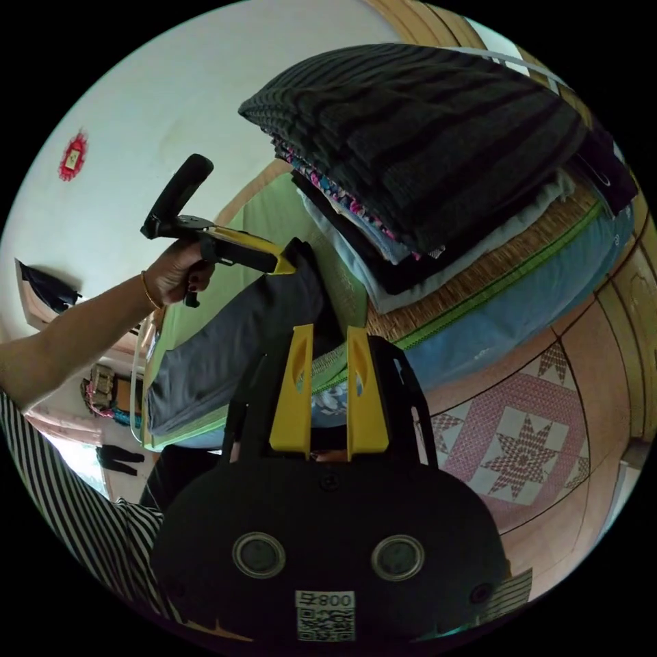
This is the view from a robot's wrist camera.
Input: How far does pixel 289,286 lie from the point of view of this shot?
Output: It's about 11.1 in away.
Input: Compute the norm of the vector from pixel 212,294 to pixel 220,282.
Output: About 1.6 in.
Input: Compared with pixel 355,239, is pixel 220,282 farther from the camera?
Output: yes
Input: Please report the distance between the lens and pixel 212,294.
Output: Its depth is about 18.2 in.
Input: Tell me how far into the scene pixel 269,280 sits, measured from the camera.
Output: It's roughly 12.2 in from the lens.
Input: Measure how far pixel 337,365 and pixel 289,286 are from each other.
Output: approx 5.8 in
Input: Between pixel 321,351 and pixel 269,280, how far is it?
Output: I get 6.6 in.
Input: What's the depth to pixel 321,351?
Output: It's about 8.9 in away.
